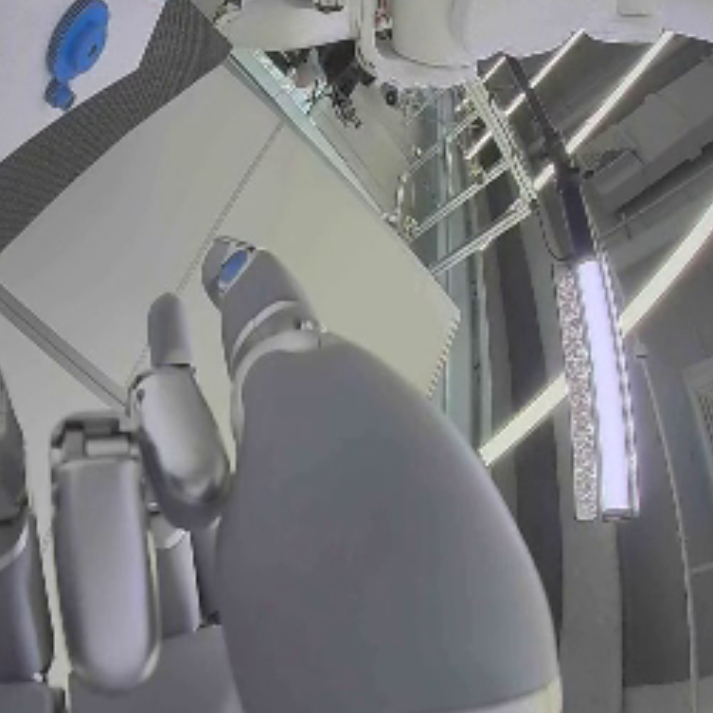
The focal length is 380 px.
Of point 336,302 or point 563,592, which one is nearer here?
point 336,302

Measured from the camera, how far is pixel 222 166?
1109 mm

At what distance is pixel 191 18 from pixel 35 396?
77.4cm

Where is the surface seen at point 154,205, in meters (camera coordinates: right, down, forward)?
(-0.555, -0.356, 0.955)

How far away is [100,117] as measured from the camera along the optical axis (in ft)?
1.194

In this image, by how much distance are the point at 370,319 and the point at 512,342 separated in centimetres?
149.4

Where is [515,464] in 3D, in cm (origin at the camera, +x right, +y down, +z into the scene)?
(99.2, 50.6, 226.0)

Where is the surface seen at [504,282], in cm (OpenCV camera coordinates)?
(109.5, -43.5, 276.4)

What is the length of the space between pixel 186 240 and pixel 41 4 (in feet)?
2.980

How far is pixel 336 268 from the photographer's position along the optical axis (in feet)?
4.358

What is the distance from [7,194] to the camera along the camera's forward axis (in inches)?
10.00

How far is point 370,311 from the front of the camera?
1402mm

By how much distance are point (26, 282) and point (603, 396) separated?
1.266 meters

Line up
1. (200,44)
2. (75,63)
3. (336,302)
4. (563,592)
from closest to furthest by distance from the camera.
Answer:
(75,63), (200,44), (336,302), (563,592)

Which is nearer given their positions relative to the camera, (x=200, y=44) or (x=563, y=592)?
(x=200, y=44)

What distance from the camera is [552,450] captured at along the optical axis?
7.007 ft

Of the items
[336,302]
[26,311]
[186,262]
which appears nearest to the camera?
[26,311]

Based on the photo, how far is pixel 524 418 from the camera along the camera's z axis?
1.694 metres

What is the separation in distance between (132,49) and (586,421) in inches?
31.30

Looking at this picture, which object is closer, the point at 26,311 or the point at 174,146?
the point at 26,311

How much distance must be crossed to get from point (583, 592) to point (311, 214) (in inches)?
75.11

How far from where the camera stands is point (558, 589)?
1.760 meters

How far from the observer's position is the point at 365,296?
1389 mm
